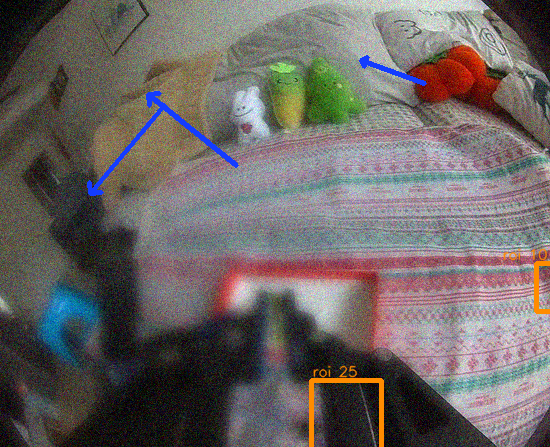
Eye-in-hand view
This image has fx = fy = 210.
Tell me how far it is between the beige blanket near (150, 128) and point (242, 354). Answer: 104.7 centimetres or so.
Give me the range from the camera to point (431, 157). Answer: Its depth is about 28.4 centimetres.
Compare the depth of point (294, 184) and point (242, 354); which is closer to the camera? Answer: Point (242, 354), it seems.
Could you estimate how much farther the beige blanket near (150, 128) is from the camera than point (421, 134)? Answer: Roughly 44.0 centimetres.
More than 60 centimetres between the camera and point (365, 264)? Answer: nope
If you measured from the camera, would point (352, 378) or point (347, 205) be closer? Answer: Going with point (352, 378).
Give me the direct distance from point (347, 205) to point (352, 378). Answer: 30.4 centimetres
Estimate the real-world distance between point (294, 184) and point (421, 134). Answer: Roughly 28.9 centimetres.
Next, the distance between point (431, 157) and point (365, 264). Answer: Somewhere around 24.6 centimetres.
